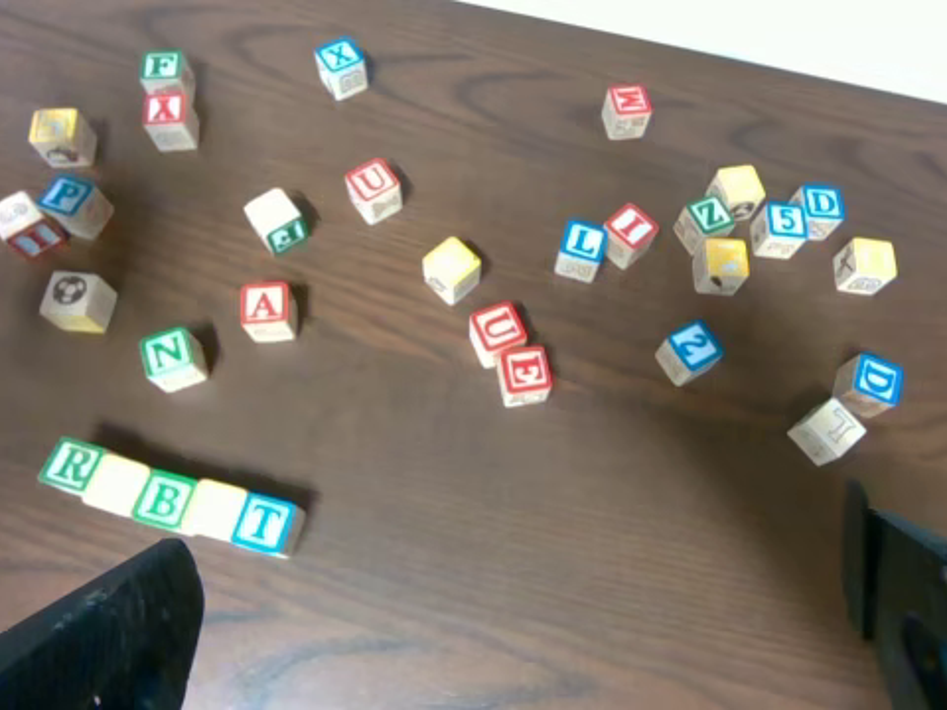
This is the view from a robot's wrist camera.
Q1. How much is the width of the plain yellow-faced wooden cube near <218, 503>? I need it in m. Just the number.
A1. 0.030

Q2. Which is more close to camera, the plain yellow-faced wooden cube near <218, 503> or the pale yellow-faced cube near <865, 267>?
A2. plain yellow-faced wooden cube

